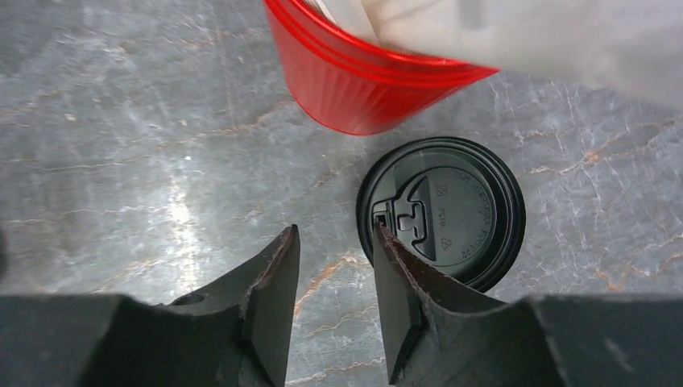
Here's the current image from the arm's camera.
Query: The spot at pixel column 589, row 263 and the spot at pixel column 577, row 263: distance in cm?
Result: 1.0 centimetres
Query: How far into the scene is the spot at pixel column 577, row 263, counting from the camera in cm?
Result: 26.2 centimetres
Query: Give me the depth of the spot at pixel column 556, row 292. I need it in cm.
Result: 26.2 centimetres
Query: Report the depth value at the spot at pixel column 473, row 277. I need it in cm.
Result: 20.4 centimetres
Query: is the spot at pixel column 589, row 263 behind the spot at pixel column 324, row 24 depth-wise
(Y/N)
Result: Y
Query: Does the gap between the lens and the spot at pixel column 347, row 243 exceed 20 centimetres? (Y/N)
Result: Y
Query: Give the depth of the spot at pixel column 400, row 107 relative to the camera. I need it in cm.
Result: 14.8 centimetres
